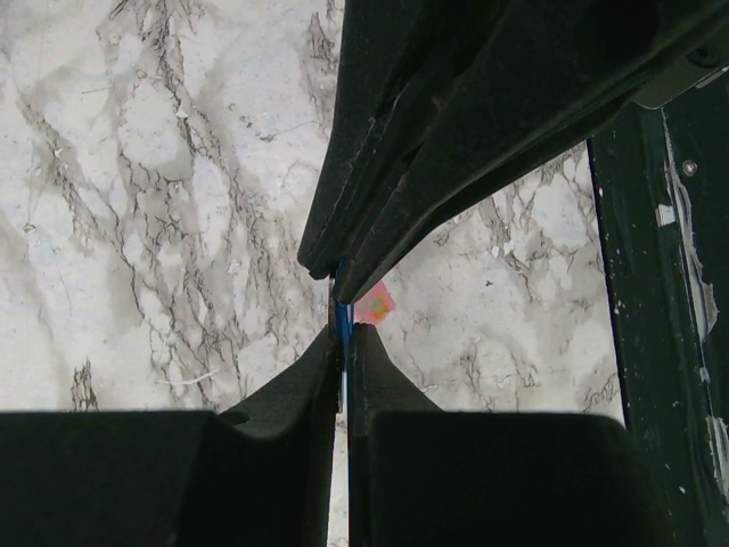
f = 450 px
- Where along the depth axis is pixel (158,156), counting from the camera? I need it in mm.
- Measured from the camera, pixel (158,156) is 323 millimetres away.
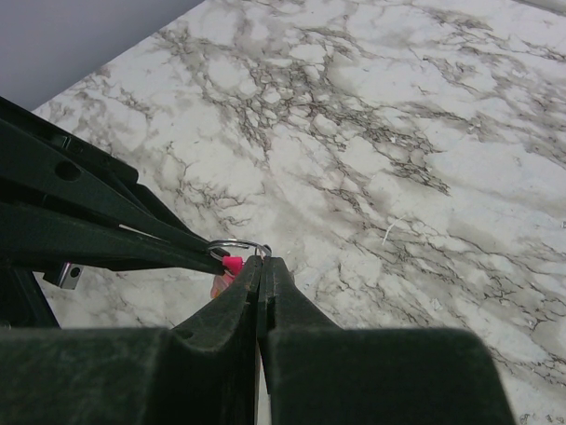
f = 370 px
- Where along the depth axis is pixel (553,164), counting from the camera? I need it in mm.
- Measured from the camera, pixel (553,164) is 370 millimetres away.
